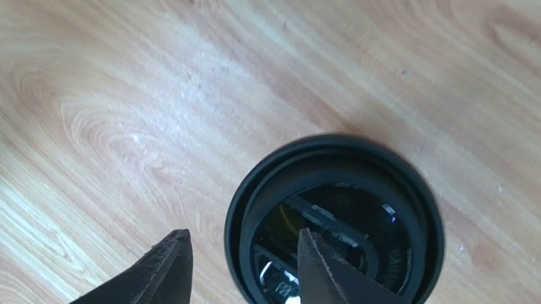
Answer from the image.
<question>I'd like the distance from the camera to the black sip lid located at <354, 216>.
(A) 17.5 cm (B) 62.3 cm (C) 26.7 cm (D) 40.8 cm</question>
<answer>(A)</answer>
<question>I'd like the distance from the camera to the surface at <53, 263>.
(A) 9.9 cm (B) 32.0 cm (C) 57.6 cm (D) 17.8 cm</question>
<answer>(B)</answer>
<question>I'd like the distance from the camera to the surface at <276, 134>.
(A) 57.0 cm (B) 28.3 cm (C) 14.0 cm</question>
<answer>(B)</answer>
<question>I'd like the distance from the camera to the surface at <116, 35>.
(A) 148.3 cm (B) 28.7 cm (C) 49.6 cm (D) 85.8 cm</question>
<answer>(B)</answer>
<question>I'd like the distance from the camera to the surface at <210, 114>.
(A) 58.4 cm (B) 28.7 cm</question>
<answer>(B)</answer>
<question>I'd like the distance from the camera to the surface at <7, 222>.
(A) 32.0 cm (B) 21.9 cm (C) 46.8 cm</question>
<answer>(A)</answer>
